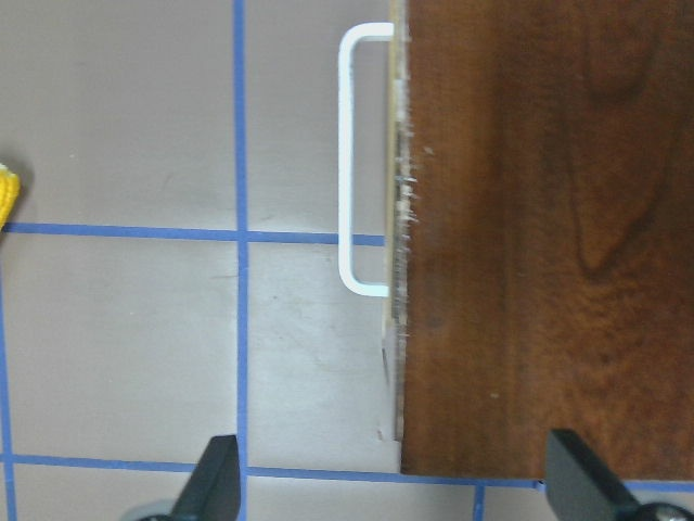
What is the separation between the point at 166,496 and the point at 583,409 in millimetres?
442

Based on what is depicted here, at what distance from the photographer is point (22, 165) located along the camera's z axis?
0.474 metres

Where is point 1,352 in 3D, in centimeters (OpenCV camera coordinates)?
(-35.6, 9.3, 50.7)

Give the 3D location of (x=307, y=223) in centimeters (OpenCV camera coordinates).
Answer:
(-4.6, -3.4, 47.6)

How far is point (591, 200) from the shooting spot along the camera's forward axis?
0.845ft

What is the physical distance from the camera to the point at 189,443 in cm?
51.8

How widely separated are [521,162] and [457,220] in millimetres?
43

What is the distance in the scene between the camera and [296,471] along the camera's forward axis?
52.1 centimetres

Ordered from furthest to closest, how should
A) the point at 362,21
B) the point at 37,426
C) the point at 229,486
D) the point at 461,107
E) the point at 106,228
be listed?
the point at 37,426 > the point at 106,228 > the point at 362,21 > the point at 461,107 > the point at 229,486

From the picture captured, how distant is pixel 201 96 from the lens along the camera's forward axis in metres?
0.459

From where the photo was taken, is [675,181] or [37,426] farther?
[37,426]

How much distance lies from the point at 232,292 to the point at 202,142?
0.143m

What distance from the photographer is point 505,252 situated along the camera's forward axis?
262 millimetres

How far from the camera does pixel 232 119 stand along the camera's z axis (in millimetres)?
462

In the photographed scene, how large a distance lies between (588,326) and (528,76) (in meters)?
0.132

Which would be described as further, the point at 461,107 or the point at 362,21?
the point at 362,21

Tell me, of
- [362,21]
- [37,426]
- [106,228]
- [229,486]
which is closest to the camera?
[229,486]

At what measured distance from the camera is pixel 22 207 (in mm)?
481

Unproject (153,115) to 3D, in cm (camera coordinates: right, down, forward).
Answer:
(-18.5, -13.2, 46.3)

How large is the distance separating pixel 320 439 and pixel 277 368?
8.6cm

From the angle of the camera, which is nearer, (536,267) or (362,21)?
(536,267)

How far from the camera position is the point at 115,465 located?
1.714 ft

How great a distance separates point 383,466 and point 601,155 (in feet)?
1.256
